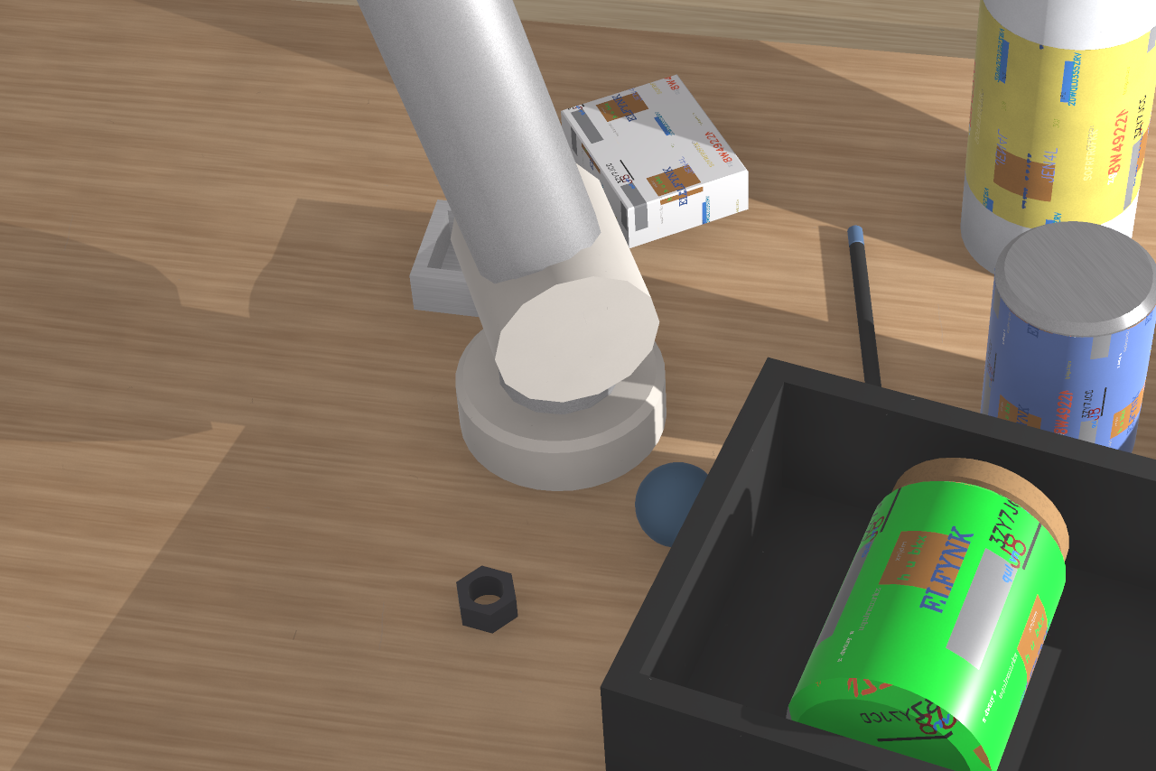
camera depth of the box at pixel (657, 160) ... 1.31 metres
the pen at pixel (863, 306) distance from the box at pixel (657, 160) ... 0.14 metres
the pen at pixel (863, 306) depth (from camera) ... 1.26 metres
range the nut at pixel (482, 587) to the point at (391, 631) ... 0.05 metres
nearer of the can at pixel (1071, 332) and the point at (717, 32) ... the can at pixel (1071, 332)
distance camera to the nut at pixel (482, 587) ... 1.15 metres
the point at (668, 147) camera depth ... 1.32 metres
